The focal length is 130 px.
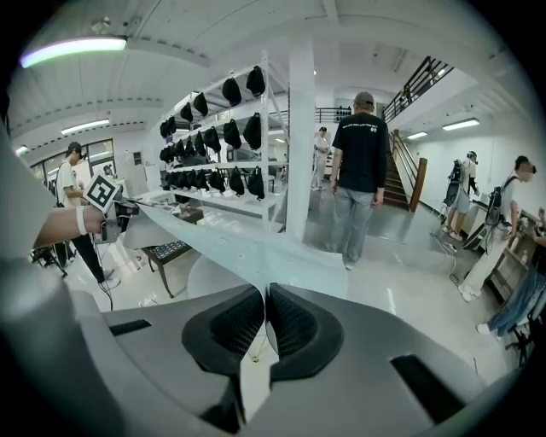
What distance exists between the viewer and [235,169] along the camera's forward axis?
108.6 centimetres

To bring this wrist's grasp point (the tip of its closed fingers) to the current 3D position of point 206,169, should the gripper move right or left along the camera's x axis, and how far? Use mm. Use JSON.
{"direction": "left", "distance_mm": 715}

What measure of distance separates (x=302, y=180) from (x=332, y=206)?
1.147 m

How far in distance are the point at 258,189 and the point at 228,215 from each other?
1.339 metres

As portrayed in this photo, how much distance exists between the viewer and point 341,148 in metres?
0.986

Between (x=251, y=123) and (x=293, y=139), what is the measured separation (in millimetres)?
536

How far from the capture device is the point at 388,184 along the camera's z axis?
2534mm

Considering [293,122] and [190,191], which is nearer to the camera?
[293,122]

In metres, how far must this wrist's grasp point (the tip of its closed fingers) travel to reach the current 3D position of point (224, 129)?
1.196

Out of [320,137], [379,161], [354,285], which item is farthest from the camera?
[320,137]

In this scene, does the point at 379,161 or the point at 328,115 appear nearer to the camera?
the point at 379,161

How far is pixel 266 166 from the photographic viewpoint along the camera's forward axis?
3.228 feet

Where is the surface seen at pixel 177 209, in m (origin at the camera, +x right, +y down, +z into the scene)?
(-0.826, -0.097, 0.998)

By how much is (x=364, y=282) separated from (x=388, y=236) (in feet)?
2.330

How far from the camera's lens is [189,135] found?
3.939 feet

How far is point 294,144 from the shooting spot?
1204 millimetres

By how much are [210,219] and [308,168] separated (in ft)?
5.556

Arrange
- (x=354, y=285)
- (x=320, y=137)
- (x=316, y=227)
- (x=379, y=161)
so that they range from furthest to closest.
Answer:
(x=320, y=137)
(x=316, y=227)
(x=354, y=285)
(x=379, y=161)

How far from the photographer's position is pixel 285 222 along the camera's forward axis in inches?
66.07

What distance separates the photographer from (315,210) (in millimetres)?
2007

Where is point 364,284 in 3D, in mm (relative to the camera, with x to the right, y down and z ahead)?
(936, 644, 1053)

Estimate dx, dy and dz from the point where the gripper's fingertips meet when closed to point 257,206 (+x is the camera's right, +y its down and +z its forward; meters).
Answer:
(-0.125, -0.178, 1.088)

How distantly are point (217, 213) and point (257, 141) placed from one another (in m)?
1.668

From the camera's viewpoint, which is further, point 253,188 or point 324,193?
point 324,193

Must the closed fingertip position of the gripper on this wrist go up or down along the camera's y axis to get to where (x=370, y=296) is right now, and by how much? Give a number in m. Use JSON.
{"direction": "down", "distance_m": 0.658}

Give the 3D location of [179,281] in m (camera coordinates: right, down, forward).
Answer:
(-0.956, 0.634, 1.110)

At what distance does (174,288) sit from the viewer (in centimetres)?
102.8
